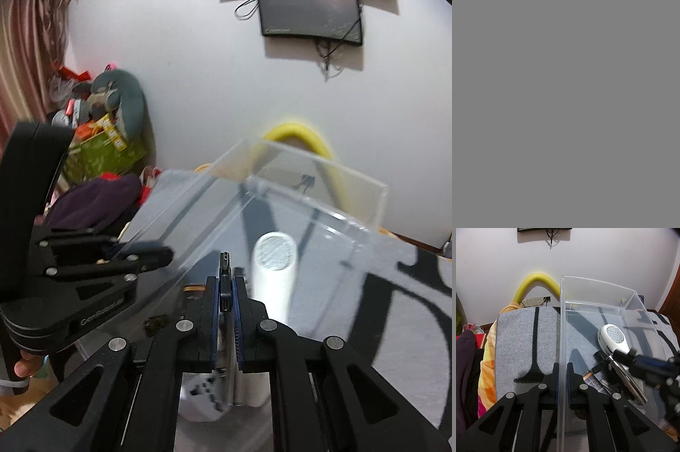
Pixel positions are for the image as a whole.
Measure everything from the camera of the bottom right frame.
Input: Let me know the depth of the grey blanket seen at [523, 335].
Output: Maybe 17.1 cm.
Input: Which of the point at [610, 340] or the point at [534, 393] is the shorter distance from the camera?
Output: The point at [534, 393] is closest.
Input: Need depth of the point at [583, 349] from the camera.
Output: It's roughly 17.6 cm from the lens.
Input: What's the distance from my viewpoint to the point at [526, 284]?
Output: Approximately 77.2 cm.
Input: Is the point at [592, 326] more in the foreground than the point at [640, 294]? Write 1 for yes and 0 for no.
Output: 1
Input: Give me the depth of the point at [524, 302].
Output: That's 96.2 cm.
